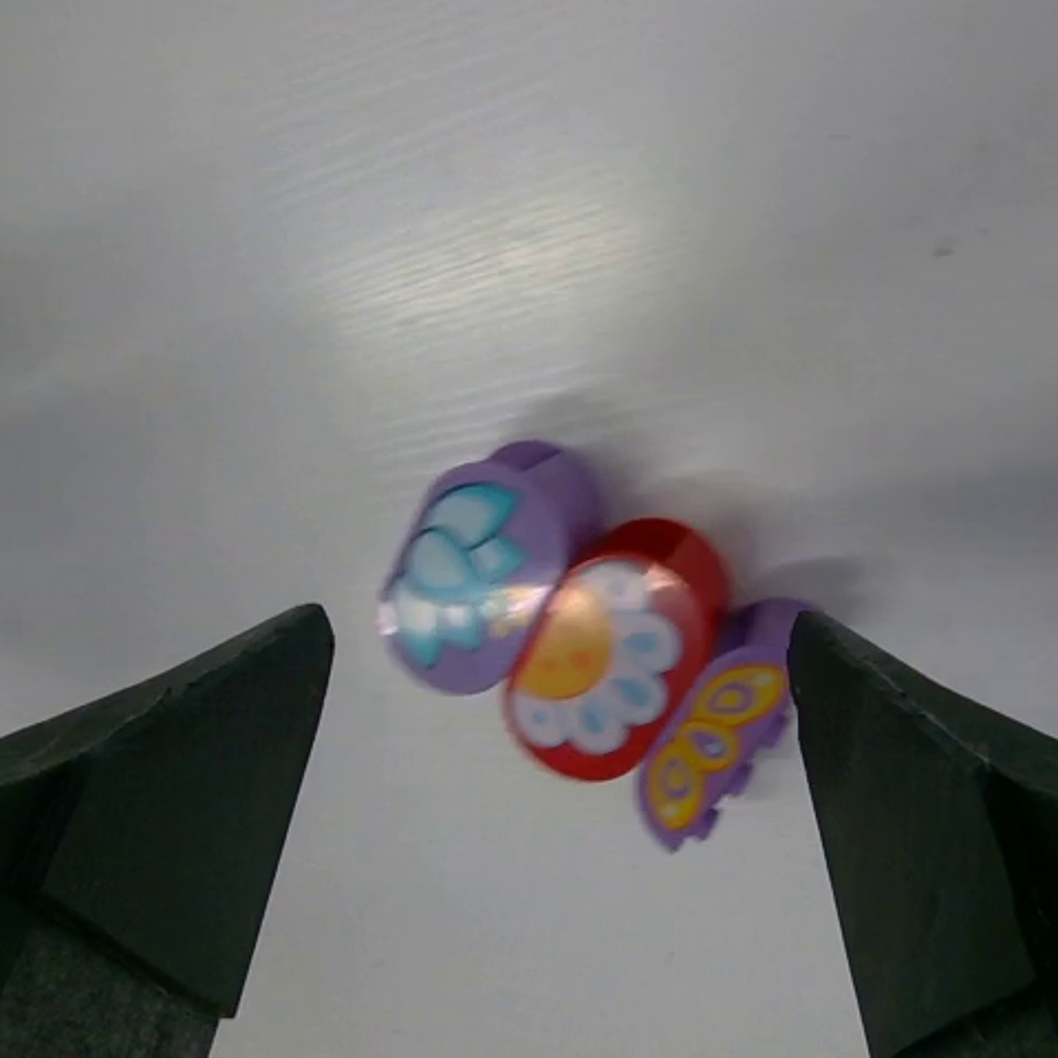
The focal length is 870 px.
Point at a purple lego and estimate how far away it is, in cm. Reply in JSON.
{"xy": [503, 523], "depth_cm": 20.1}
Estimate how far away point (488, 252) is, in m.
0.215
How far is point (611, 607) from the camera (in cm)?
19.8
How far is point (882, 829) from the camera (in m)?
0.101
